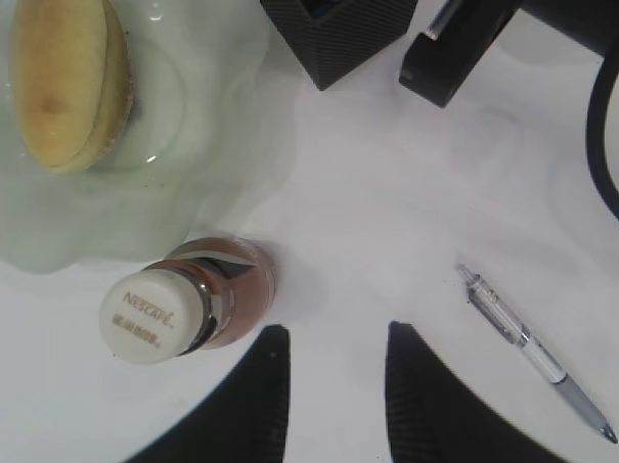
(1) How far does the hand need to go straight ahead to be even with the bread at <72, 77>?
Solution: 18.1 cm
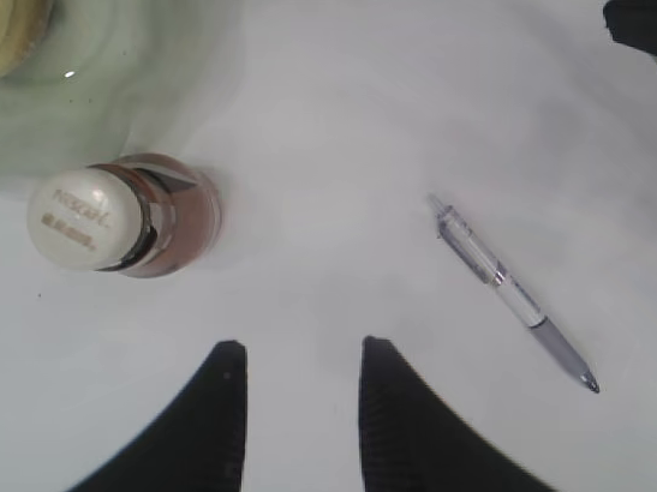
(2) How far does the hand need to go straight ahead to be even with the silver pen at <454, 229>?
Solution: 21.6 cm
